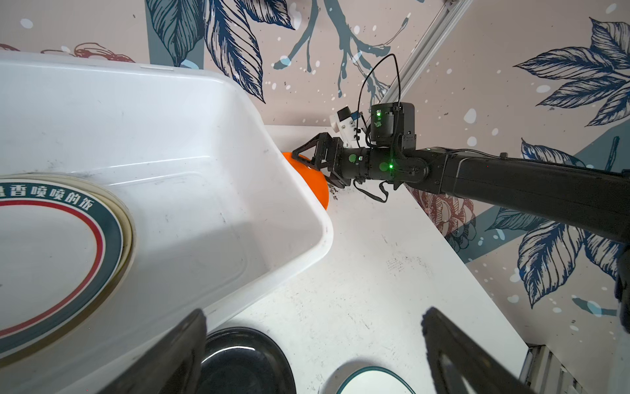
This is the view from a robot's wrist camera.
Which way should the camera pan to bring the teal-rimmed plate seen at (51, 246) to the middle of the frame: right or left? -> left
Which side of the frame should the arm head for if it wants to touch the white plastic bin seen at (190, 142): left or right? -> left
